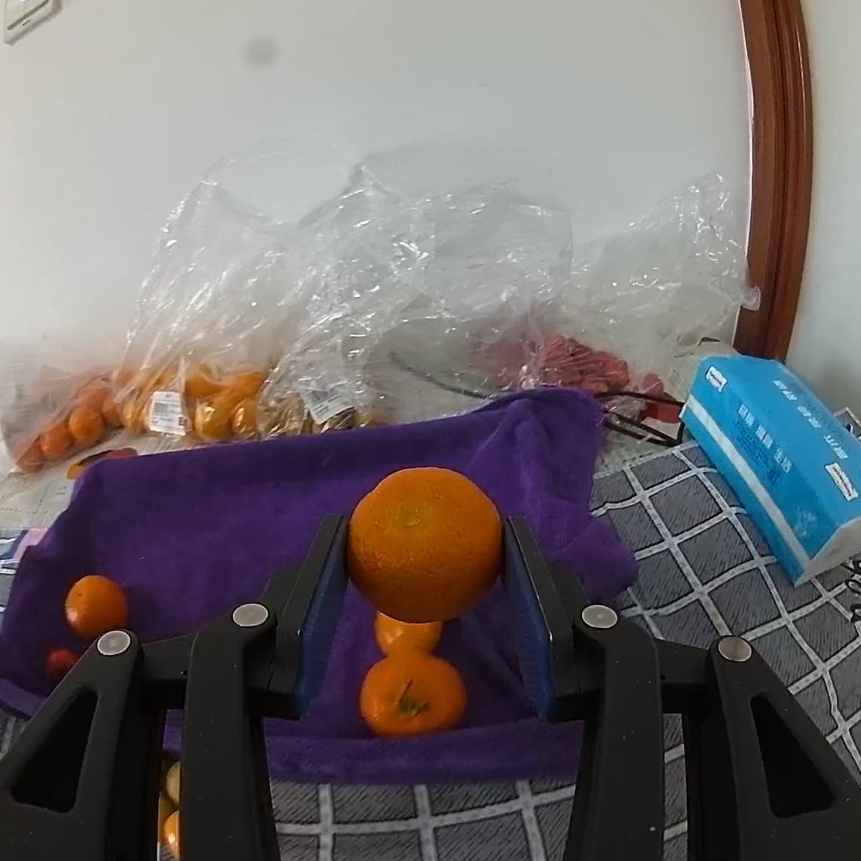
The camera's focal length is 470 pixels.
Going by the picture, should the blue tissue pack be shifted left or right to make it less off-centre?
left
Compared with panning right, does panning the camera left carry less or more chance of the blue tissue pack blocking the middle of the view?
less
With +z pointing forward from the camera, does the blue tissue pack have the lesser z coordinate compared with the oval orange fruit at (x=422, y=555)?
no
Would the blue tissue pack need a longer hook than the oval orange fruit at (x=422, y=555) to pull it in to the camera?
yes
